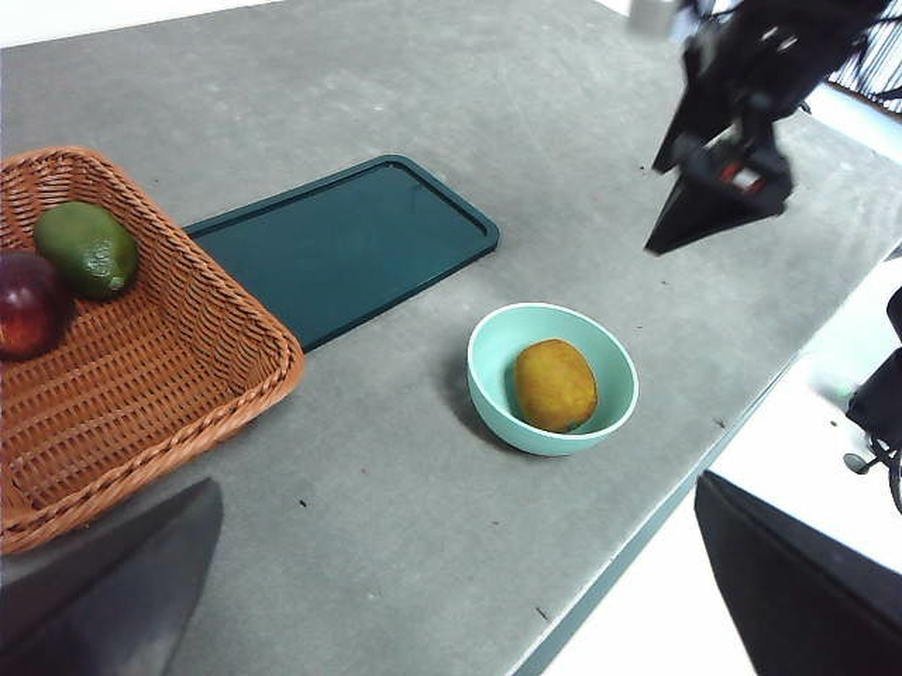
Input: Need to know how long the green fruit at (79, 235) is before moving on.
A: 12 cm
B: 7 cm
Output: B
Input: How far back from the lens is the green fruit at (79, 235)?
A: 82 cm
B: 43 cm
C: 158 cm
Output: B
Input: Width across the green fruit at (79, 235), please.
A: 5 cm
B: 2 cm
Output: A
